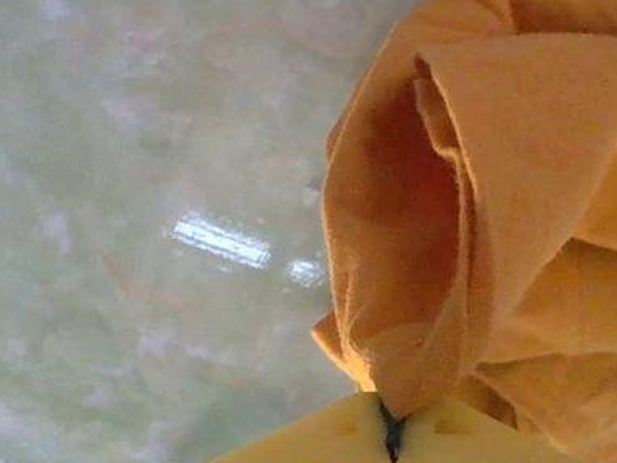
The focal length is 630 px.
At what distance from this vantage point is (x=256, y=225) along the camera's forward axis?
0.258 metres

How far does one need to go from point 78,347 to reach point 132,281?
4.1cm

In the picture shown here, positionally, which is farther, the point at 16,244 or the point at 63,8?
the point at 16,244

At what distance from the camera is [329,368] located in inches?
11.10

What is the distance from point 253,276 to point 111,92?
0.294 ft

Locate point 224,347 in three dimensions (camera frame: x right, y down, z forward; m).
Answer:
(-0.035, 0.049, 0.281)

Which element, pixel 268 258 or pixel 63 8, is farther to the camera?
pixel 268 258

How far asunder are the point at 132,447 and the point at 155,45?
0.590ft

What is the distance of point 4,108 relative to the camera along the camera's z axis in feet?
0.808

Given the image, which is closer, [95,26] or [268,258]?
[95,26]

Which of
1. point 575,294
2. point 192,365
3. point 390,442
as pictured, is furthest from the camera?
point 192,365

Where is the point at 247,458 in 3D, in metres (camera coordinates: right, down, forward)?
(-0.007, 0.026, 0.075)

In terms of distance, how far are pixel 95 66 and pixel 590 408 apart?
0.221 meters

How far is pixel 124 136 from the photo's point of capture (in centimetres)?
24.7

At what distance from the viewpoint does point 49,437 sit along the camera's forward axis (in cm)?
30.3

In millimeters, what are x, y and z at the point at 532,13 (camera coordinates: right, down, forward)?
(77, -75, 208)

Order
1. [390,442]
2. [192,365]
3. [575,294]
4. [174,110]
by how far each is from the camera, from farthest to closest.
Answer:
[192,365] → [174,110] → [575,294] → [390,442]

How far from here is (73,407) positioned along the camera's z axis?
0.296 m

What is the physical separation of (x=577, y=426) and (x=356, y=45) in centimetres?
16.2

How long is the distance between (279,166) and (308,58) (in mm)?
43

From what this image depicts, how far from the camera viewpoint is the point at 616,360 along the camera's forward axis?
0.750ft

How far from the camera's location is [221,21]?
229 millimetres

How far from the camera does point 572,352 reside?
0.217 meters
